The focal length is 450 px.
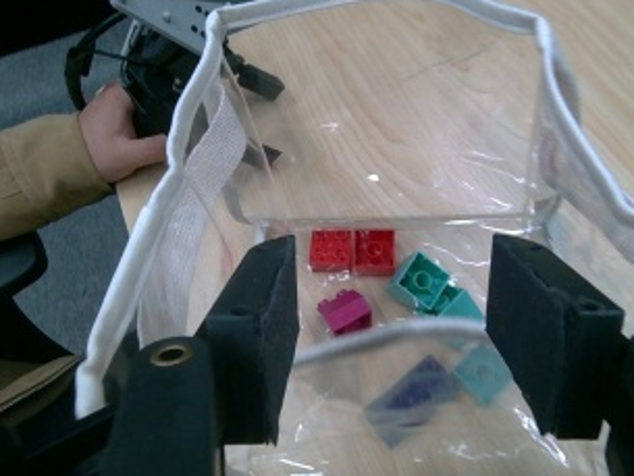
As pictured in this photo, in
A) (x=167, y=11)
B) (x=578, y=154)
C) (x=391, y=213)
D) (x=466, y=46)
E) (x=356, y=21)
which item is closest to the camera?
(x=578, y=154)

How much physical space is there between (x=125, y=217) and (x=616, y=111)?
1.493ft

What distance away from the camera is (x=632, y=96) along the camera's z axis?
392mm

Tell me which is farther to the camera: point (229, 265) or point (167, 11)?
point (229, 265)

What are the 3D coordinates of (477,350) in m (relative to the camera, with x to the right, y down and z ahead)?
(0.115, 0.081, 0.316)

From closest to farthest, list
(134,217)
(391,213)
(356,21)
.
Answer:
(391,213), (134,217), (356,21)

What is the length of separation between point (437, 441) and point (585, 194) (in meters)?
0.202

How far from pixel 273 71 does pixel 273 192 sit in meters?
0.146

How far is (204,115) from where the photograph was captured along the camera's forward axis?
0.239 metres

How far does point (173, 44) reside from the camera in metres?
0.325

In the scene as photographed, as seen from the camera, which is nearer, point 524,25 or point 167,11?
point 524,25

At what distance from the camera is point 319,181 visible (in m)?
0.403

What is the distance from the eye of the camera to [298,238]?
383mm

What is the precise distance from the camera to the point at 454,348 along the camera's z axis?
1.051 ft

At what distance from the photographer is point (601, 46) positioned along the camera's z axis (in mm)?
422

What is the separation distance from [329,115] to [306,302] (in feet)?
0.612

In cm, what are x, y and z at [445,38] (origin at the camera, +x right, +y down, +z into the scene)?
(13.4, -20.7, 45.6)

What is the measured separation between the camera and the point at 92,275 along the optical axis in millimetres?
1163

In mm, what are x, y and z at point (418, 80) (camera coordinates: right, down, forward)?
(101, -156, 437)

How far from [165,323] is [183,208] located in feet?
0.201

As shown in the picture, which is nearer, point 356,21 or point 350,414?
point 350,414

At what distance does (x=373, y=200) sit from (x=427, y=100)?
121mm

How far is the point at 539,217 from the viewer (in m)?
0.357
